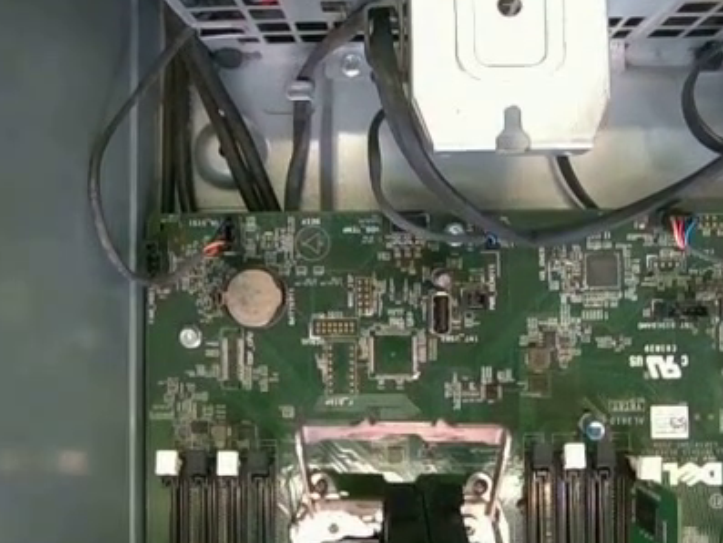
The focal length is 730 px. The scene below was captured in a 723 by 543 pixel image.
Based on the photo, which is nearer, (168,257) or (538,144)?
(538,144)

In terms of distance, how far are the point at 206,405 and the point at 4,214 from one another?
11.4 centimetres

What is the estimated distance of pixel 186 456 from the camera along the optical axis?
245 millimetres

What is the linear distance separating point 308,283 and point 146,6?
11.5cm

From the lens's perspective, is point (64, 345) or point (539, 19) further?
point (64, 345)

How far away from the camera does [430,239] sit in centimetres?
24.9

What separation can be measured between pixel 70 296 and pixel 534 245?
0.473 feet

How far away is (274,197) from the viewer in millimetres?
269

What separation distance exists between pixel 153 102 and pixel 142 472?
0.438 feet

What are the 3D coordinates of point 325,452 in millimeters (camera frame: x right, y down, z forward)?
(-12, 62, 252)

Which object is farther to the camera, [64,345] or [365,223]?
[365,223]

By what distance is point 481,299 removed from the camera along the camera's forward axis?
0.25 meters

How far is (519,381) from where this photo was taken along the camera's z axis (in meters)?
0.26

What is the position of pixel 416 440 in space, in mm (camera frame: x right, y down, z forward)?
(19, 58, 254)

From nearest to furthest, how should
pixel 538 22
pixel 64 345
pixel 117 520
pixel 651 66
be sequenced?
pixel 538 22 < pixel 64 345 < pixel 117 520 < pixel 651 66

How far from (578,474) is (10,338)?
180 mm

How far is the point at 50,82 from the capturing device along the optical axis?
19.0 cm

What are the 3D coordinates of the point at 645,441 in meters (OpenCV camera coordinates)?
(0.099, 0.059, 0.253)

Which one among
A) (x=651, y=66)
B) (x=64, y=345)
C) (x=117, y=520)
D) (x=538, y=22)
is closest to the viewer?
(x=538, y=22)

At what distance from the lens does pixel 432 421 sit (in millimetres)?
255

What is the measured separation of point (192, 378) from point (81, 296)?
2.35 inches

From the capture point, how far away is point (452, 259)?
0.836 feet

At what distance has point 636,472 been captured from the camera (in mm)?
237
